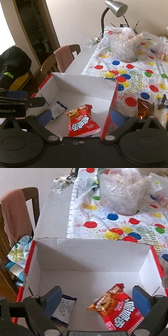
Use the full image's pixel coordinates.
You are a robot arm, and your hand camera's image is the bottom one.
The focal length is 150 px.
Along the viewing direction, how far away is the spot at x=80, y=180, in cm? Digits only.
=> 79.7
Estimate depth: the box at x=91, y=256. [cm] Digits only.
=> 37.2
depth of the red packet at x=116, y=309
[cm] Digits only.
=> 28.6
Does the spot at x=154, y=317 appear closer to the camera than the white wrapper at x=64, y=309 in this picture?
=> Yes.
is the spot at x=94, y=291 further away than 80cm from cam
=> No.
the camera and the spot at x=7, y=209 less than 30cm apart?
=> No.
